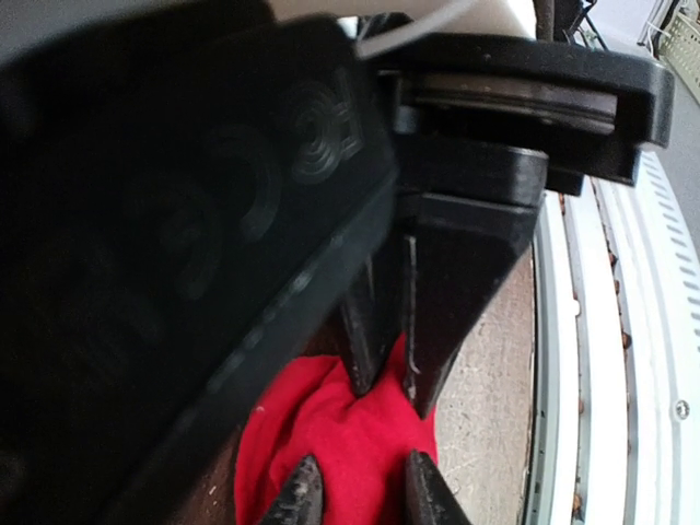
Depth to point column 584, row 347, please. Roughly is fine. 15 cm
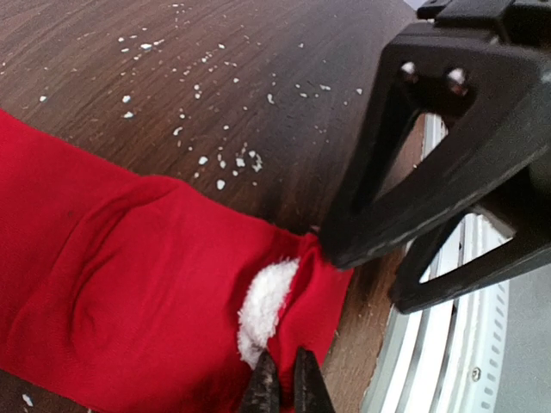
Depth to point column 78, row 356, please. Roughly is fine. 7 cm
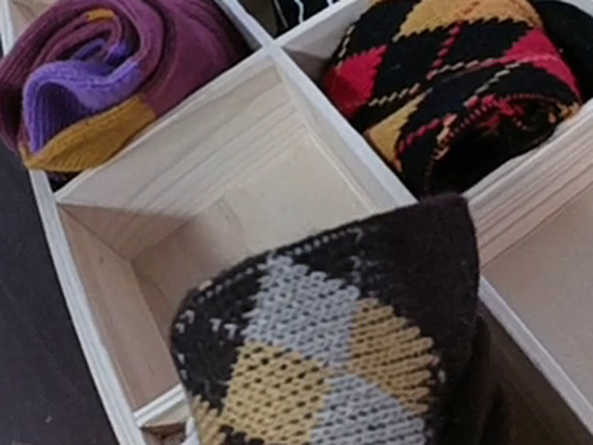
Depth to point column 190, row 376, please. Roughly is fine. 8 cm
